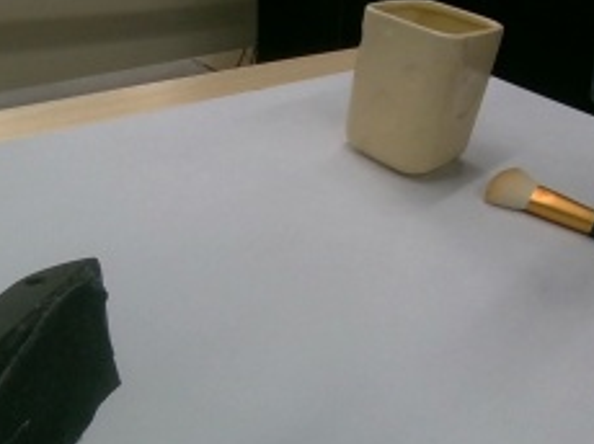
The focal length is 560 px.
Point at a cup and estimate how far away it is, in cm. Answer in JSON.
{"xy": [427, 47], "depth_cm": 36.4}
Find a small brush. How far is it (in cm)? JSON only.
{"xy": [515, 192], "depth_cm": 39.8}
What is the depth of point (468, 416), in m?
0.248
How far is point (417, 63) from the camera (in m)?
0.372
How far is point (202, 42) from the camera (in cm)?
178.0
